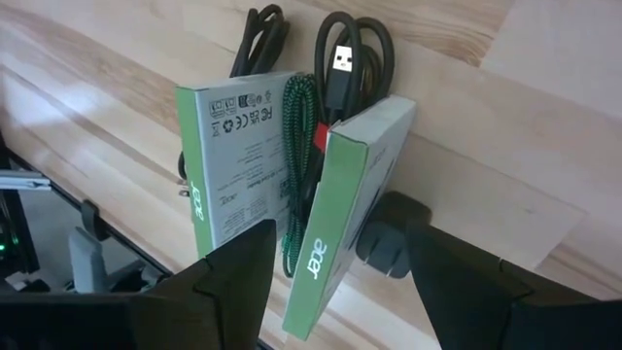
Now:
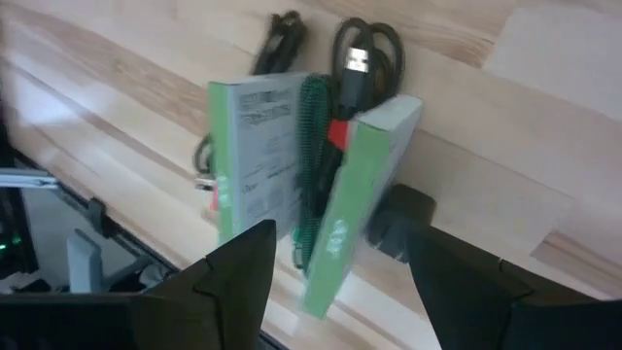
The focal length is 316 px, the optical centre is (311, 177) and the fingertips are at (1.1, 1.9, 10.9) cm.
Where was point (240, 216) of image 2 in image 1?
[217, 229]
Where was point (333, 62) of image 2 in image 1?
[318, 61]
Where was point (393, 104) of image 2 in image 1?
[381, 107]
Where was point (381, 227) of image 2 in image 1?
[371, 240]
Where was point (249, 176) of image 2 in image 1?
[226, 187]
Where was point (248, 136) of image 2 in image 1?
[222, 144]
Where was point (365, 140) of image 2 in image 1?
[341, 152]
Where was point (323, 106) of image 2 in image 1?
[308, 109]
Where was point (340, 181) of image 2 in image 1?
[318, 195]
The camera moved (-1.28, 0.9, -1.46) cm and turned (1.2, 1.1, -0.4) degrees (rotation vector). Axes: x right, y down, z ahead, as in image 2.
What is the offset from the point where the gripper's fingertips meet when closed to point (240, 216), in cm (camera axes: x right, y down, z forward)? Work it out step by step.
In image 1: (217, 229)
Lens distortion: small
With the camera's turn undone = (217, 229) rotated by (-1.2, -1.1, 0.4) degrees = (210, 235)
Parallax in x = 210 - 240 = -30 px
Pixels from centre = 210 - 311 = -101 px
Depth = (focal length * move right - pixels from centre * move ahead) / parallax = (316 * (-1.28) - (-101) * (-1.46)) / (-30) = (-404.48 - 147.46) / (-30) = -551.94 / (-30) = 18.4 cm
Right of the camera = (x - centre x) * depth / focal length = (240 - 311) * 18.4 / 316 = -4.1 cm
Down from the camera = (y - centre y) * depth / focal length = (216 - 177) * 18.4 / 316 = 2.3 cm
Offset = (right, down, depth) - fingertips = (-4.1, 2.3, 18.4) - (1.1, 1.9, 10.9) = (-5.2, 0.4, 7.5) cm
Is that point where the fingertips would close? no
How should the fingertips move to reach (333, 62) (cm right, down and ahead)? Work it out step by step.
In image 1: (318, 61)
Lens distortion: small
With the camera's turn undone = (318, 61) rotated by (-1.2, -1.1, 0.4) degrees = (313, 69)
Parallax in x = 313 - 333 = -20 px
Pixels from centre = 313 - 311 = 2 px
Depth = (focal length * move right - pixels from centre * move ahead) / parallax = (316 * (-1.28) - 2 * (-1.46)) / (-20) = (-404.48 - (-2.92)) / (-20) = -401.56 / (-20) = 20.1 cm
Right of the camera = (x - centre x) * depth / focal length = (333 - 311) * 20.1 / 316 = 1.4 cm
Down from the camera = (y - centre y) * depth / focal length = (62 - 177) * 20.1 / 316 = -7.3 cm
Offset = (right, down, depth) - fingertips = (1.4, -7.3, 20.1) - (1.1, 1.9, 10.9) = (0.3, -9.2, 9.2) cm
Is that point where the fingertips would close? no
